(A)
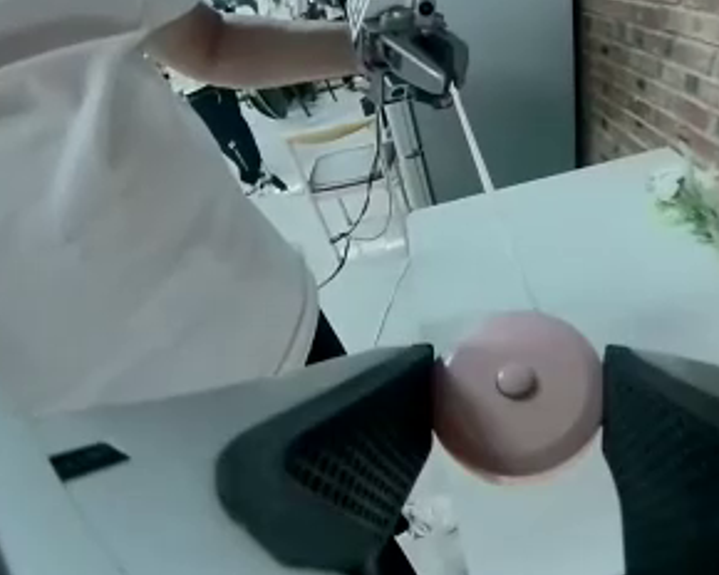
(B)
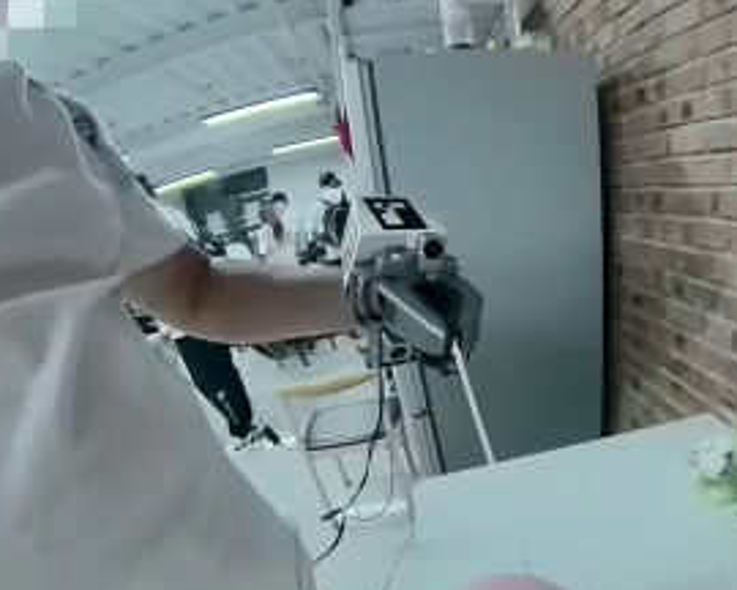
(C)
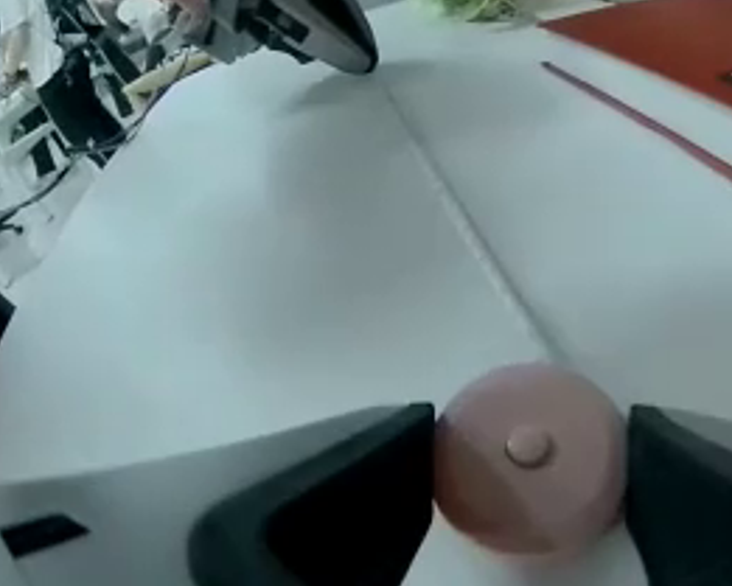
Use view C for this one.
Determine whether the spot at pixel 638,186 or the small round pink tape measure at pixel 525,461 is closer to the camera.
The small round pink tape measure at pixel 525,461

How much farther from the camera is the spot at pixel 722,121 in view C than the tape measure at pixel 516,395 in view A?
2.9 cm

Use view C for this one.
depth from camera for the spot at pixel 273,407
About 16.5 cm

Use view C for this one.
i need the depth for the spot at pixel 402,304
About 17.1 cm

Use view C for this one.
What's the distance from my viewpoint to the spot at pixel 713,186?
About 13.7 cm

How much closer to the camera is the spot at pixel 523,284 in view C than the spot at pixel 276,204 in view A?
253.4 cm

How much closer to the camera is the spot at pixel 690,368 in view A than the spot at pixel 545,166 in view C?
12.8 cm

